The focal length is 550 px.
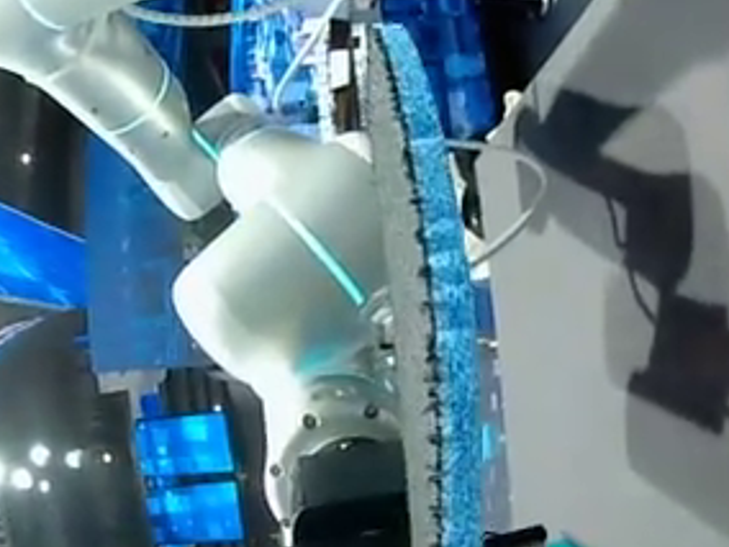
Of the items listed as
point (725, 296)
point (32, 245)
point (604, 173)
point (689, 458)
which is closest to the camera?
point (725, 296)

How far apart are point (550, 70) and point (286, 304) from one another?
0.458 m

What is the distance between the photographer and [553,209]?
64.1cm

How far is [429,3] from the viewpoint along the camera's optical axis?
2544 mm

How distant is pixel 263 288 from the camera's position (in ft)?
1.138

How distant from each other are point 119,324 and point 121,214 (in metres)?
0.574

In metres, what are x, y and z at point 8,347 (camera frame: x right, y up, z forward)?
(-3.472, -0.528, 4.437)

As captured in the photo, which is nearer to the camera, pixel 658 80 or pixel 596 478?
pixel 658 80

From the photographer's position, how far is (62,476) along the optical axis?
474.9 centimetres

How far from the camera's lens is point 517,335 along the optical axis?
2.685 feet

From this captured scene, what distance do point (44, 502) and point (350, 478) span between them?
572.0cm

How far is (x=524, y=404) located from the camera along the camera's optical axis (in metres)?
0.801

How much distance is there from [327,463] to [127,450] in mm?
5935

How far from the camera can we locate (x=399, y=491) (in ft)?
0.685

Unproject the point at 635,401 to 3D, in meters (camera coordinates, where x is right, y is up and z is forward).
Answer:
(0.257, -0.116, 0.461)

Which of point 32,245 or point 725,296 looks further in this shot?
point 32,245

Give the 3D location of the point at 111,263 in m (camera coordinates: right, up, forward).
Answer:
(-1.322, 0.102, 2.641)

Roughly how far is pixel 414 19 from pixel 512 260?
213.9 cm

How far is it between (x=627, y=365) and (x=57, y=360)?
18.827 feet

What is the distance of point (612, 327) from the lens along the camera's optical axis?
1.660ft

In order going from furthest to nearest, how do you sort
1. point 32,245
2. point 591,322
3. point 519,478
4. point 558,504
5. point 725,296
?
point 32,245, point 519,478, point 558,504, point 591,322, point 725,296

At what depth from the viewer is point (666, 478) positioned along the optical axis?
40.2cm

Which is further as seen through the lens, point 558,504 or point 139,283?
point 139,283
